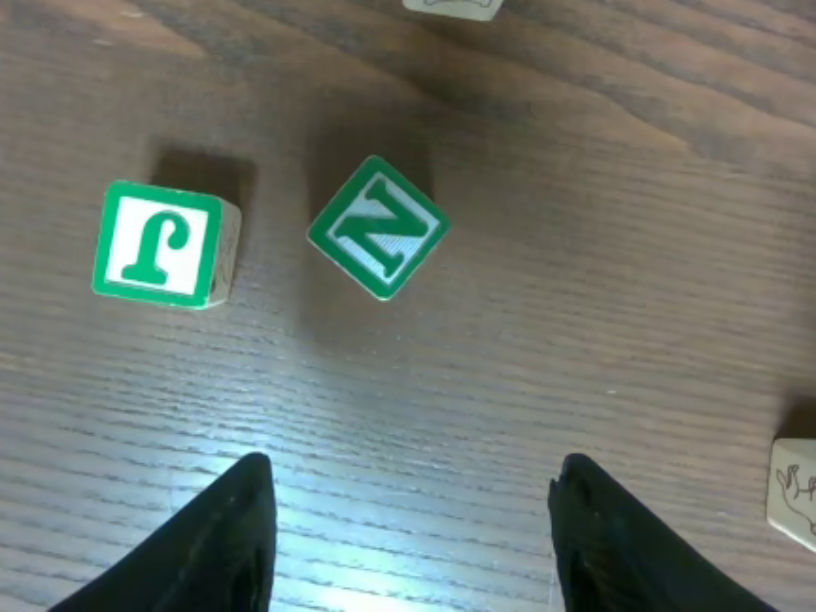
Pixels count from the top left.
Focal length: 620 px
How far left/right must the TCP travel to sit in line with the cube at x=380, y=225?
left: 0.007 metres

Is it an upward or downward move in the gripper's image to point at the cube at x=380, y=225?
up

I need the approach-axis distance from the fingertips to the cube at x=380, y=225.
approximately 0.083 metres

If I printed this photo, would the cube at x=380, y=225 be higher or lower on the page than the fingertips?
higher

